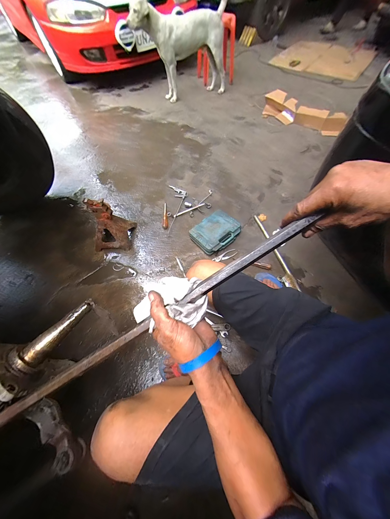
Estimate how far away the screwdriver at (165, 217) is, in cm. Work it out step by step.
Edge pixels: (165, 202), (165, 229)
Physical size across the line of sight: about 16.4 cm
Size in the image = 229 - 202 = 27 px
Focal length: about 190 px
Distance from the camera = focal length * physical size / size in the image = 190 * 16.4 / 27 = 115.4 cm
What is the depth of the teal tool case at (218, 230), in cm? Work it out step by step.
Edge pixels: (198, 246), (234, 218)
Physical size across the line of sight: about 24.6 cm
Size in the image = sqrt((234 - 198)^2 + (246 - 218)^2) = 46 px
Distance from the camera = focal length * physical size / size in the image = 190 * 24.6 / 46 = 101.6 cm
